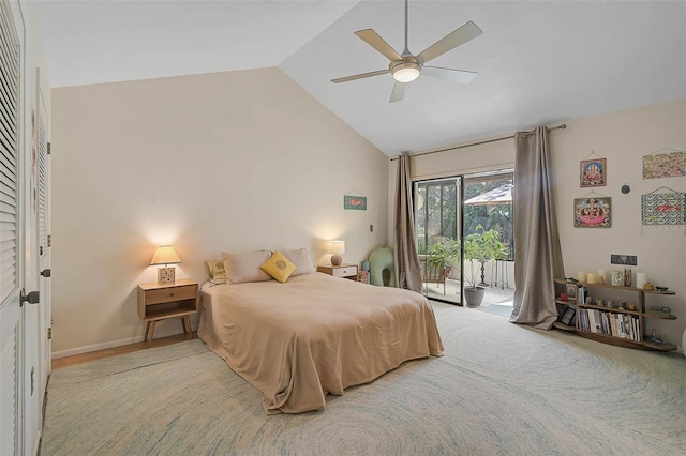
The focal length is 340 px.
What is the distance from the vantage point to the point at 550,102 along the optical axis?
12.5 feet

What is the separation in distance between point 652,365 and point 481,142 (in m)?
3.16

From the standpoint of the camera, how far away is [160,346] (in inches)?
138

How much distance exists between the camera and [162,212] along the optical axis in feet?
12.5

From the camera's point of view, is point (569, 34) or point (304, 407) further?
point (569, 34)

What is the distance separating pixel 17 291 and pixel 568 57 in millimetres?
4298

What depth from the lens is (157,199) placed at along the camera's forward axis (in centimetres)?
377

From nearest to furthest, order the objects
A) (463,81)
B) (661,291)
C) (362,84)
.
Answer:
(463,81)
(661,291)
(362,84)

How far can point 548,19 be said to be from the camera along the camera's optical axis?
289 centimetres

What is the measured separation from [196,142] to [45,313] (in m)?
2.25

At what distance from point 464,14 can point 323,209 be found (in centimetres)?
310

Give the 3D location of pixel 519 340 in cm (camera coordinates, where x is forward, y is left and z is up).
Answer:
(368, -193, -123)

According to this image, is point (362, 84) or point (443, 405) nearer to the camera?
point (443, 405)

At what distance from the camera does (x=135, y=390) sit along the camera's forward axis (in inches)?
102

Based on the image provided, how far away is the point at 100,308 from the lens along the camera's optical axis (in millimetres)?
3453

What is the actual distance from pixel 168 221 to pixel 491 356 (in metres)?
3.71

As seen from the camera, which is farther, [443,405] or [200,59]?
[200,59]

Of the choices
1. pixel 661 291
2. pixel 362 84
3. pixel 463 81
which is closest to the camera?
pixel 463 81

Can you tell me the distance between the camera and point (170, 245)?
383 centimetres

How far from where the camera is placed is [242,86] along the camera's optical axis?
4.35m

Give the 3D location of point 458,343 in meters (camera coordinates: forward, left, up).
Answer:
(3.61, -1.24, -1.24)

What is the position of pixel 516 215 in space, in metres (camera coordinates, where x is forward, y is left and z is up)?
(4.40, -2.26, 0.16)

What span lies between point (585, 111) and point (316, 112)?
3462 mm
